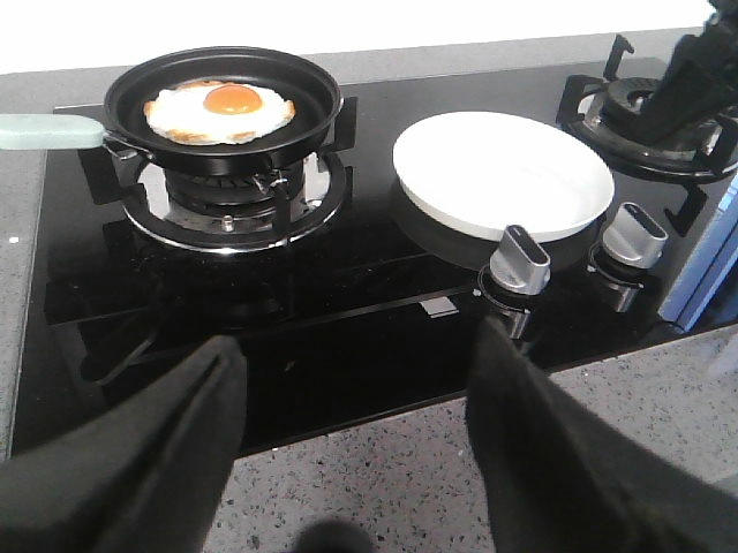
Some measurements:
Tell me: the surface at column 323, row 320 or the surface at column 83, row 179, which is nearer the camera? the surface at column 323, row 320
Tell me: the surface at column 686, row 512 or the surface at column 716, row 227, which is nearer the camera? the surface at column 686, row 512
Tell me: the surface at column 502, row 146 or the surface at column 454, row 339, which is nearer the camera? the surface at column 454, row 339
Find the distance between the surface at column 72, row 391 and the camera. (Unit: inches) 12.4 inches
